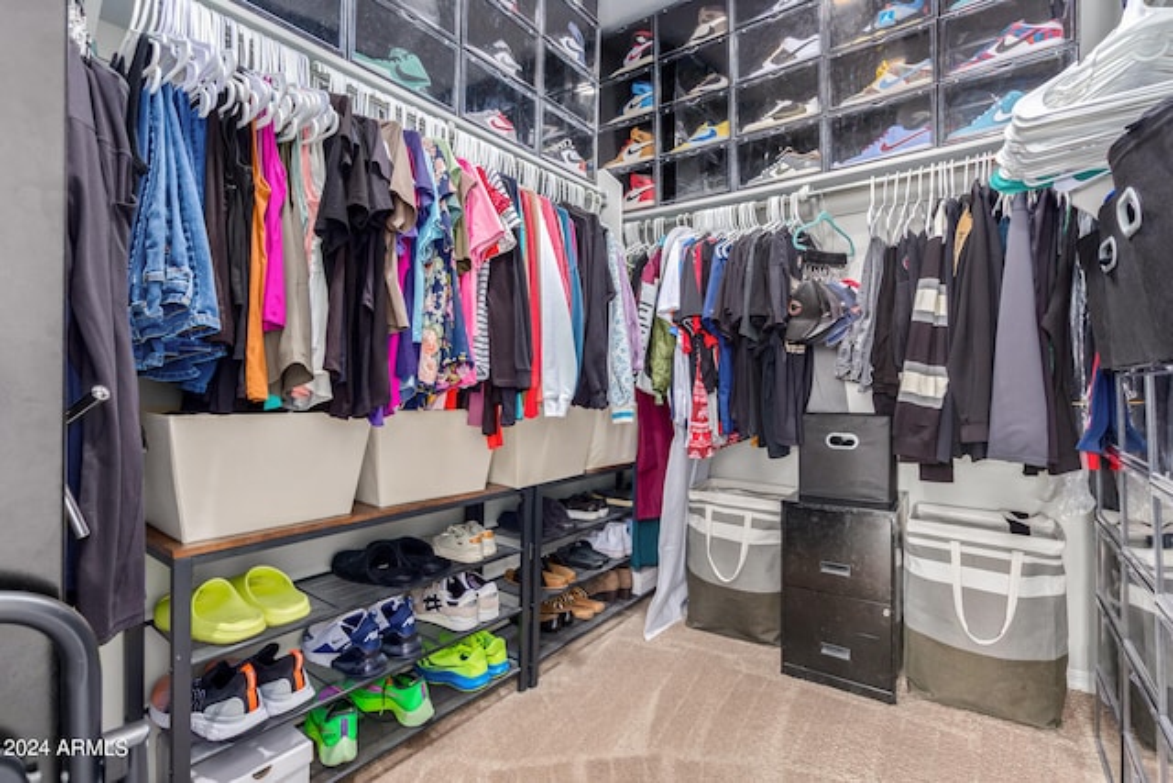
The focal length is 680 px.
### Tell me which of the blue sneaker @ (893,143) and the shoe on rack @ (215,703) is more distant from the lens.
the blue sneaker

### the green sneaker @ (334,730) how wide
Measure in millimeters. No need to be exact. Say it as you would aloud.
one hundred one millimetres

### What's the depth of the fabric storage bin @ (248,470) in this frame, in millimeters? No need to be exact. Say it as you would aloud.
one thousand one hundred sixty-six millimetres

